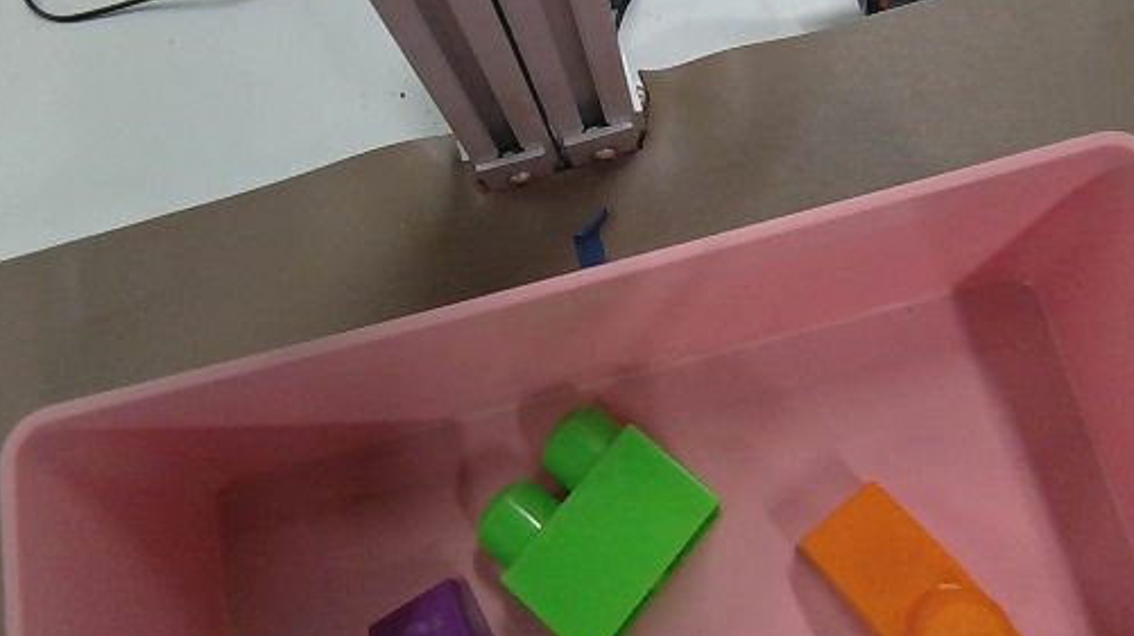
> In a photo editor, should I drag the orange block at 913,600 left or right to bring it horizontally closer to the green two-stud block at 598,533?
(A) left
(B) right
A
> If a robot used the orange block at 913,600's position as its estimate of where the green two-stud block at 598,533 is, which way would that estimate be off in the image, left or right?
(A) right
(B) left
A
